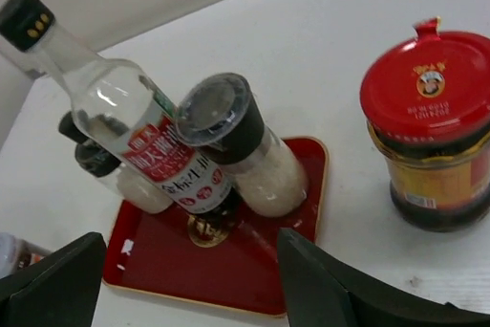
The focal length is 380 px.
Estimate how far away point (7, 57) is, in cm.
85.4
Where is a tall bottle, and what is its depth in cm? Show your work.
Pixel: (110, 91)
Endpoints: (87, 134), (149, 78)
Apparent size = sqrt((149 - 87)**2 + (134 - 78)**2) = 84 px
Actual size ~ 6.0 cm
Depth = focal length * actual size / apparent size = 380 * 6.0 / 84 = 27.1 cm
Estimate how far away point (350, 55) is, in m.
0.393
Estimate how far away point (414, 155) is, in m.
0.197
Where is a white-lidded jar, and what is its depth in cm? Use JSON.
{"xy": [6, 253], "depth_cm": 39.3}
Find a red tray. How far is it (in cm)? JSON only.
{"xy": [153, 257], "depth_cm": 40.5}
